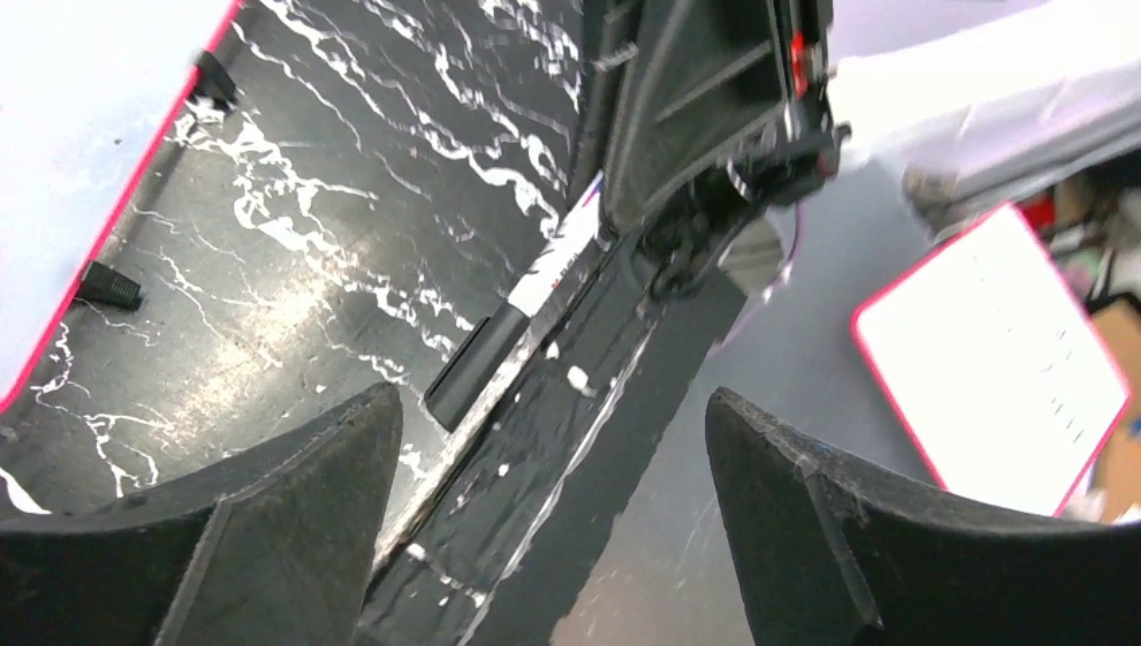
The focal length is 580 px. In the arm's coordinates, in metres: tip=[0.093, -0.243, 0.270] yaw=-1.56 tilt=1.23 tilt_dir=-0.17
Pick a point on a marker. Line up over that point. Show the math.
Marker: pixel (458, 386)
Going straight down, the gripper lands at: (377, 466)
Offset right in the image ≈ -0.018 m (as if seen from straight overhead; perspective puts the point's pixel right of the landing spot)
Offset up in the image ≈ 0.006 m
Image right, in the arm's axes = (cos(yaw), sin(yaw)) = (cos(-1.56), sin(-1.56)) = (0.011, -1.000)
Image up, in the arm's axes = (-sin(yaw), cos(yaw)) = (1.000, 0.011)
Move = offset right · image right + offset up · image up = -0.018 · (0.011, -1.000) + 0.006 · (1.000, 0.011) = (0.006, 0.018) m
Goal = tip + move = (0.093, -0.243) + (0.006, 0.018) = (0.099, -0.225) m
Length of the move = √(0.006² + 0.018²) = 0.019 m
Lined up before moving (within 0.02 m)? 0.019 < 0.02, so yes
